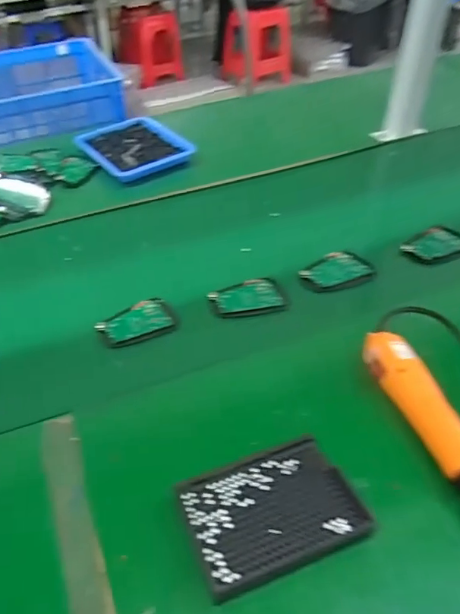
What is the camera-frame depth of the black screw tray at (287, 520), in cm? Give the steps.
Edges: (195, 549), (351, 487)
Real size across the line of sight: about 13.8 cm
Size in pixels = sqrt((351 - 195)^2 + (549 - 487)^2) = 168 px
Focal length: about 470 px
Distance from the camera = focal length * real size / size in pixels = 470 * 13.8 / 168 = 38.6 cm
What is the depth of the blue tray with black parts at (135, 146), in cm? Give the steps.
Edges: (75, 138), (195, 150)
Real size across the line of sight: about 25.0 cm
Size in pixels = sqrt((195 - 75)^2 + (150 - 138)^2) = 121 px
Distance from the camera = focal length * real size / size in pixels = 470 * 25.0 / 121 = 97.1 cm
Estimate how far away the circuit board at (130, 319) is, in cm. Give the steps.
Edges: (99, 335), (172, 310)
Real size across the line of sight: about 10.0 cm
Size in pixels = sqrt((172 - 99)^2 + (335 - 310)^2) = 77 px
Distance from the camera = focal length * real size / size in pixels = 470 * 10.0 / 77 = 61.0 cm
